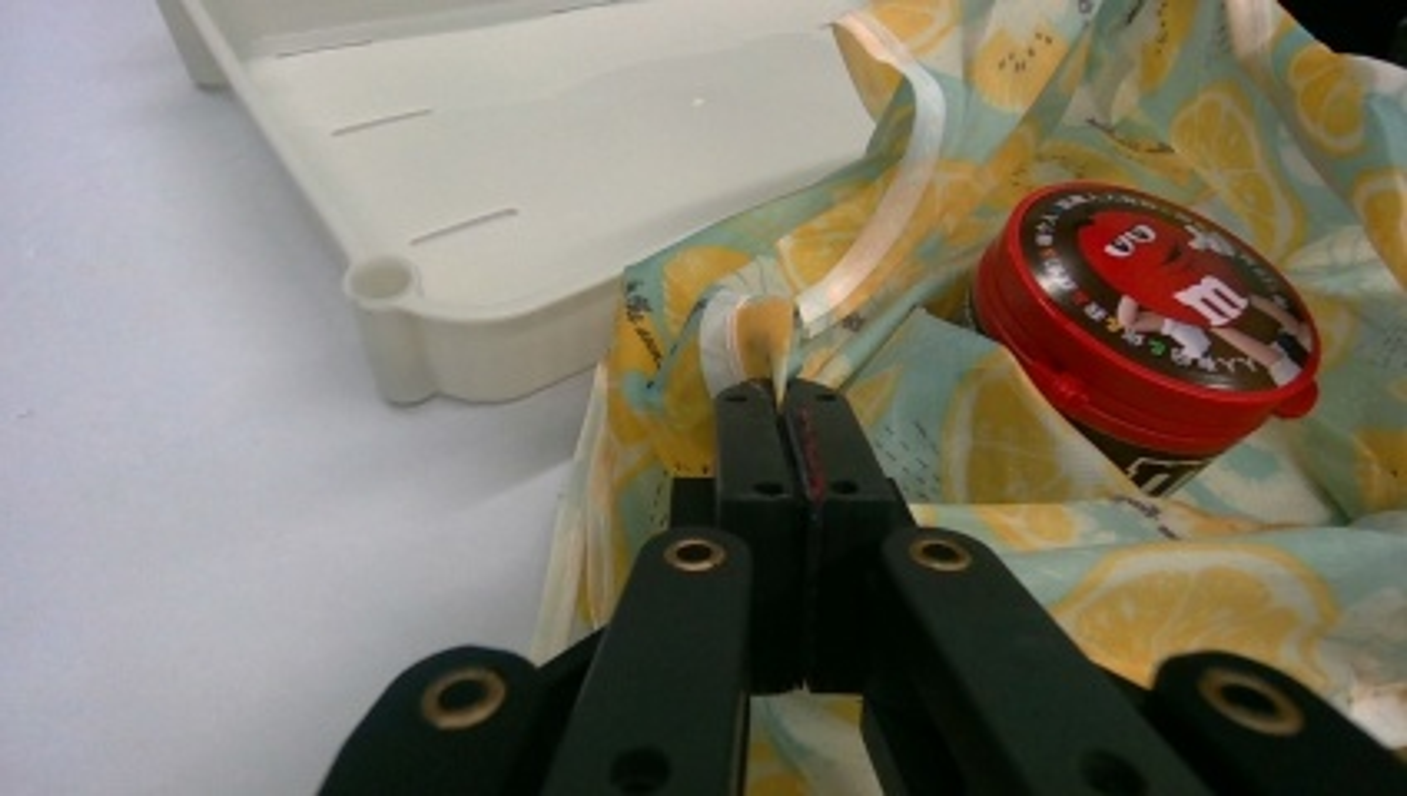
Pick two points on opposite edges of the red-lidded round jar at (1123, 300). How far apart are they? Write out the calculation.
Real size ~ 6.3 cm
Endpoints: (1019, 204), (1258, 424)
Size in pixels = sqrt((1258 - 1019)**2 + (424 - 204)**2) = 325 px
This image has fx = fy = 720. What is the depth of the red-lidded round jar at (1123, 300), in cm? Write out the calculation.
Distance from the camera = focal length * real size / size in pixels = 720 * 6.3 / 325 = 14.0 cm
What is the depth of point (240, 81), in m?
0.198
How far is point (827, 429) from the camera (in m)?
0.094
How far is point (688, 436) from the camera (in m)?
0.128
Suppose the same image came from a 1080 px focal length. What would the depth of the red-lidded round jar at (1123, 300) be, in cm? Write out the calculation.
Distance from the camera = focal length * real size / size in pixels = 1080 * 6.3 / 325 = 20.9 cm
